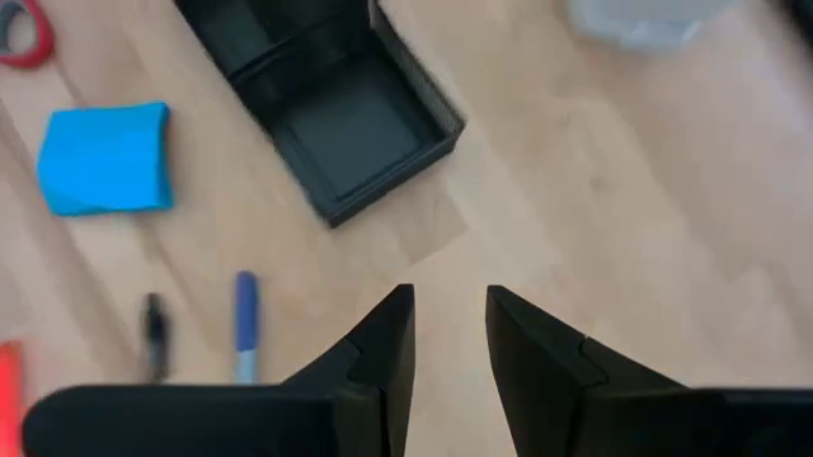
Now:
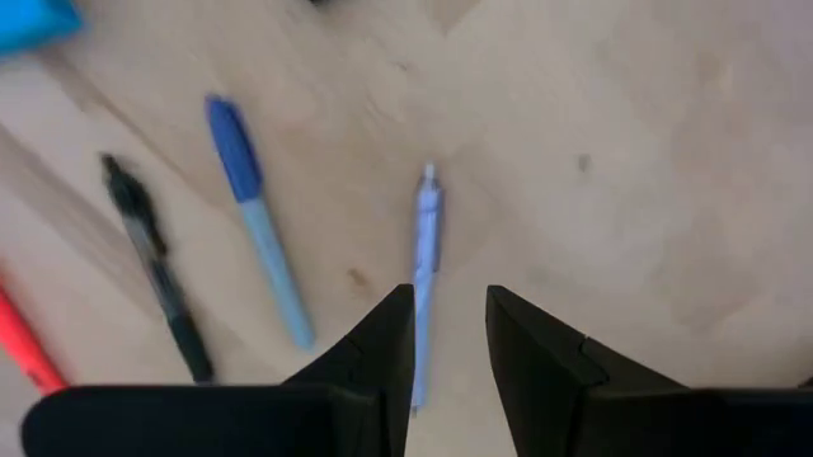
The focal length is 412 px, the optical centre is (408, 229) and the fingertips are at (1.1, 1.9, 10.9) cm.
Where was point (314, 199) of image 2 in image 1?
[294, 360]
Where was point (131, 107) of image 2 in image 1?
[183, 266]
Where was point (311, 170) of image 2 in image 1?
[298, 338]
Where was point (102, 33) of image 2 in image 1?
[181, 214]
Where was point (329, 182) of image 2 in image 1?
[308, 349]
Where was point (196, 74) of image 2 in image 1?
[235, 256]
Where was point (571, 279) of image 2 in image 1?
out of view
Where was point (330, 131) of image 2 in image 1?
[319, 312]
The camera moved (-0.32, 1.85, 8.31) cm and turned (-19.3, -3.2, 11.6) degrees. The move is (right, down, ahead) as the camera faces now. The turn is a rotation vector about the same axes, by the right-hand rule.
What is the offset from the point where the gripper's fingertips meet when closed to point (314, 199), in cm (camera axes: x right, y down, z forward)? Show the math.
In image 1: (294, 360)
Lens distortion: small
Corrected for the turn = (294, 360) rotated by (19.3, 3.2, -11.6) degrees = (337, 234)
Shift in y = 234 - 199 = 35 px
Pixels from centre = 234 - 229 = 5 px
Depth = (focal length * move down - pixels from centre * move ahead) / shift = (412 * 1.85 - 5 * 8.31) / 35 = (762.2 - 41.55) / 35 = 720.65 / 35 = 20.6 cm
Right of the camera = (x - centre x) * depth / focal length = (314 - 408) * 20.6 / 412 = -4.7 cm
Down from the camera = (y - centre y) * depth / focal length = (199 - 229) * 20.6 / 412 = -1.5 cm
From the fingertips = (right, down, depth) - fingertips = (-4.7, -1.5, 20.6) - (1.1, 1.9, 10.9) = (-5.8, -3.4, 9.7) cm
Would closing now pinch that exact spot? no
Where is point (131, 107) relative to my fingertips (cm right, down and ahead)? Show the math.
In image 1: (183, 266)
Lens distortion: small
Corrected for the turn = (183, 266) rotated by (19.3, 3.2, -11.6) degrees = (208, 169)
Shift in x = 208 - 131 = 77 px
Pixels from centre = 208 - 408 = -200 px
Depth = (focal length * move right - pixels from centre * move ahead) / shift = (412 * (-0.32) - (-200) * 8.31) / 77 = (-131.84 - (-1662)) / 77 = 1530.16 / 77 = 19.9 cm
Right of the camera ≈ -13.5 cm
Down from the camera ≈ -6.0 cm
From the fingertips = (right, down, depth) - fingertips = (-13.5, -6.0, 19.9) - (1.1, 1.9, 10.9) = (-14.6, -7.9, 9.0) cm
Would closing now pinch that exact spot? no
